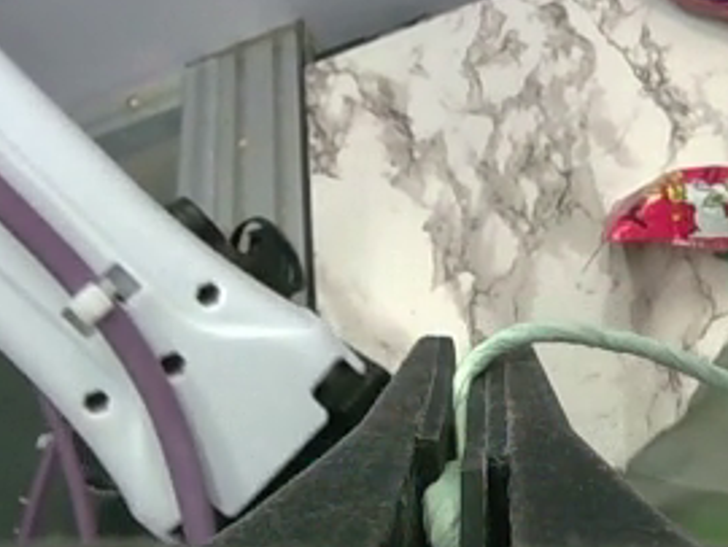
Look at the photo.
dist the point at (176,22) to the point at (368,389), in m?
Around 0.559 metres.

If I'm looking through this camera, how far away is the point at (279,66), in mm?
Around 754 millimetres.

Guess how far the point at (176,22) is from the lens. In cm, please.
Around 76.7 centimetres.

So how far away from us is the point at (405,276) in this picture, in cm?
Around 59.7 centimetres.

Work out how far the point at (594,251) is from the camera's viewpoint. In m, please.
Around 0.547 metres.

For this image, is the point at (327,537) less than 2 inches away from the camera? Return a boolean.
False

